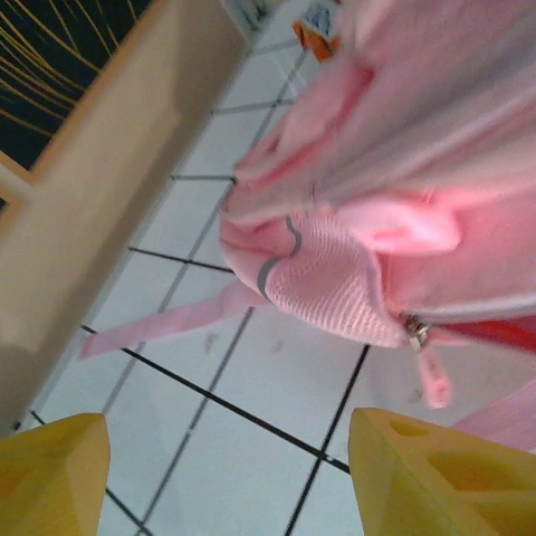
Pointing the fingers straight at the bag near (399, 214) calls for a shift of 6.1 centimetres to the right and 2.2 centimetres up.
The straight-line distance between the gripper tips and the strap near (518, 415) is 17.4 centimetres.
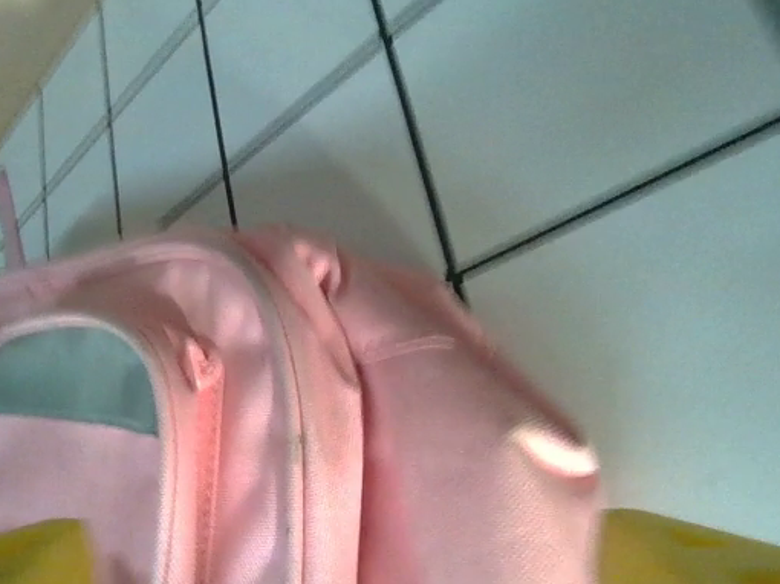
The straight-line distance between the gripper tips and the bag near (300, 456) is 5.9 centimetres.
